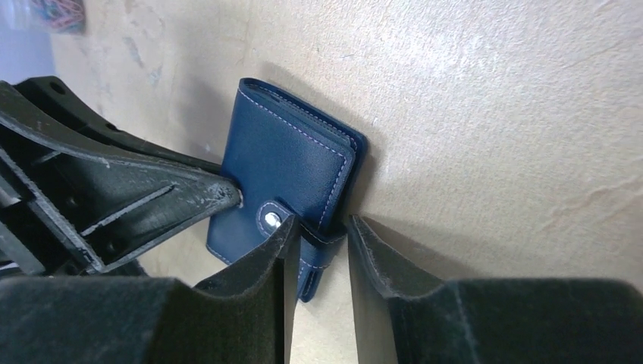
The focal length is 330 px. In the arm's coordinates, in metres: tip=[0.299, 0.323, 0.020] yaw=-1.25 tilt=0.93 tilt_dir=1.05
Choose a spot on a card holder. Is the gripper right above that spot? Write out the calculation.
Card holder: pixel (296, 152)
Going straight down, the gripper lands at: (324, 221)
Gap right in the image ≈ -0.010 m
Gap up in the image ≈ 0.031 m
Image right, in the arm's axes = (cos(yaw), sin(yaw)) = (cos(-1.25), sin(-1.25)) = (0.315, -0.949)
Image up, in the arm's axes = (-sin(yaw), cos(yaw)) = (0.949, 0.315)
Move = gap right · image right + gap up · image up = -0.010 · (0.315, -0.949) + 0.031 · (0.949, 0.315) = (0.026, 0.019) m
Goal = tip + move = (0.299, 0.323) + (0.026, 0.019) = (0.325, 0.342) m
Distance to move = √(0.026² + 0.019²) = 0.032 m
Lined up (within 0.02 m)? 0.032 ≥ 0.02, so no
